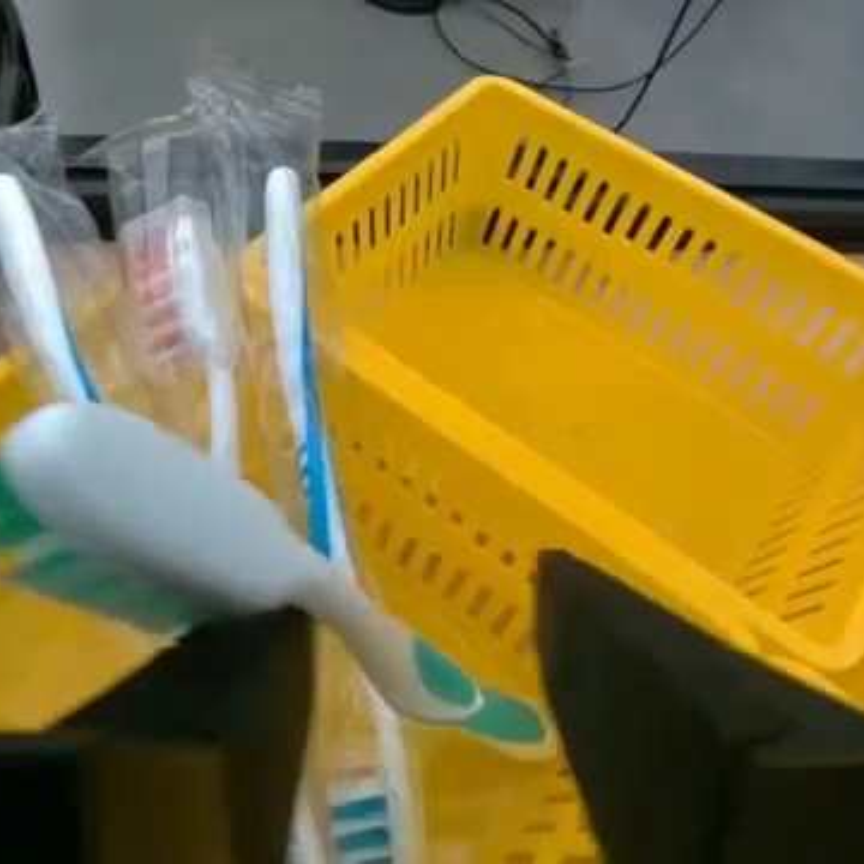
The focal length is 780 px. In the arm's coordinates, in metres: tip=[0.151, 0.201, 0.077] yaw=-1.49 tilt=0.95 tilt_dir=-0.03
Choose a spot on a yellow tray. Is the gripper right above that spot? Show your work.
Yellow tray: at (637, 387)
Spot straight below the gripper: (341, 726)
Error right in the picture ~ 0.093 m
Error up in the picture ~ 0.103 m
Picture right, in the arm's axes = (cos(yaw), sin(yaw)) = (cos(-1.49), sin(-1.49)) = (0.081, -0.997)
Picture up, in the arm's axes = (-sin(yaw), cos(yaw)) = (0.997, 0.081)
Move = error right * picture right + error up * picture up = 0.093 * (0.081, -0.997) + 0.103 * (0.997, 0.081) = (0.110, -0.084) m
New position = tip + move = (0.151, 0.201) + (0.110, -0.084) = (0.261, 0.117) m
Length of the move = sqrt(0.110**2 + (-0.084)**2) = 0.138 m
Lined up (within 0.02 m)? 0.138 >= 0.02, so no
